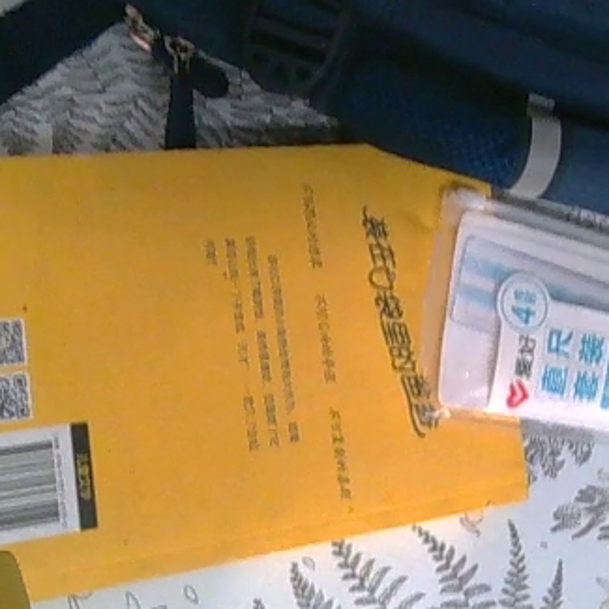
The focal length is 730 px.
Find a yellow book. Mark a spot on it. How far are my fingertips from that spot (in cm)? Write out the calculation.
Where the fingertips would meet: at (387, 579), depth ≈ 9.4 cm
Yellow book: at (180, 368), depth ≈ 24.5 cm
Forward = object depth - fingertip depth = 24.5 - 9.4 = 15.1 cm
Right of the fingertips ≈ -6.7 cm
Down from the fingertips ≈ -1.6 cm
Distance = √(forward² + right² + down²) = √(15.1² + (-6.7)² + (-1.6)²) = 16.6 cm
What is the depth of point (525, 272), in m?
0.286
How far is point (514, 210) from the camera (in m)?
0.288
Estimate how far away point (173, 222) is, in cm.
25.1
